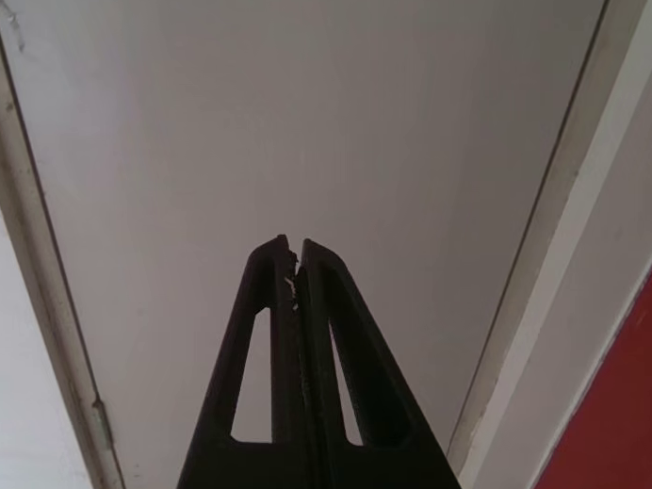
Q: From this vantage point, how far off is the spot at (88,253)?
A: about 63.8 centimeters
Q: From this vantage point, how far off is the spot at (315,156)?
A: about 60.4 centimeters
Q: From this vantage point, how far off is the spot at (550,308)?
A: about 71.6 centimeters
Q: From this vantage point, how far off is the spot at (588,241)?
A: about 66.2 centimeters
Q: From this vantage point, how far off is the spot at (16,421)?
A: about 74.6 centimeters
